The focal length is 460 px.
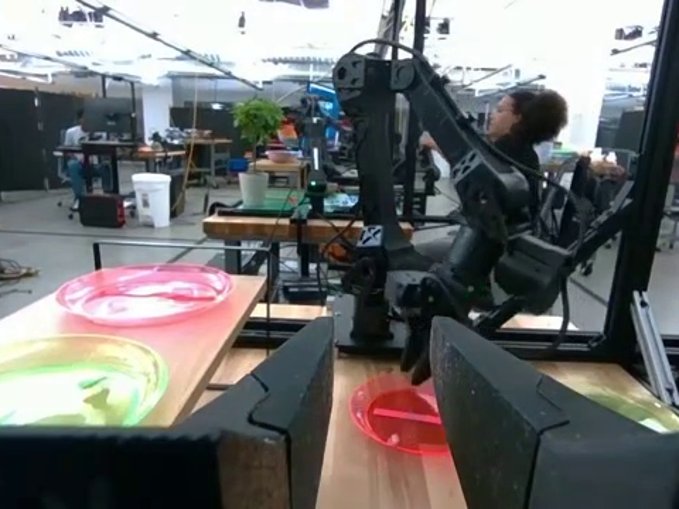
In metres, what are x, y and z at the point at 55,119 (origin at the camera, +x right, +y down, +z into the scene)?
(-3.177, -1.513, 5.144)

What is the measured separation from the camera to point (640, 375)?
2.075 ft

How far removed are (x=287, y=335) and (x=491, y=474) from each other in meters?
0.64

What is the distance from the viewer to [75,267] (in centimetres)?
358.7

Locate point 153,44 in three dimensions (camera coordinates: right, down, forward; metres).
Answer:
(-1.975, -2.231, 4.874)

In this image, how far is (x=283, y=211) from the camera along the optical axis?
1.80 m

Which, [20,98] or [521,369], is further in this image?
[20,98]

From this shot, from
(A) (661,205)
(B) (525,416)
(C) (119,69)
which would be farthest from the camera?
(C) (119,69)

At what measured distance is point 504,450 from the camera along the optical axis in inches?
2.67

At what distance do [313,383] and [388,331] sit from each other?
2.020 feet

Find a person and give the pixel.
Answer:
(528,120)

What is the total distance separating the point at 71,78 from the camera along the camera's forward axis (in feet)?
16.68

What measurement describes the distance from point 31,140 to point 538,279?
19.816 ft

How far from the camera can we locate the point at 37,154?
516.3cm

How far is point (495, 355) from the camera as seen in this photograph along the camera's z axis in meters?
0.08

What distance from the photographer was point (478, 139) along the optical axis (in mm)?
529

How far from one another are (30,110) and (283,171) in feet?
14.65

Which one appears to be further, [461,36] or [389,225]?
[461,36]
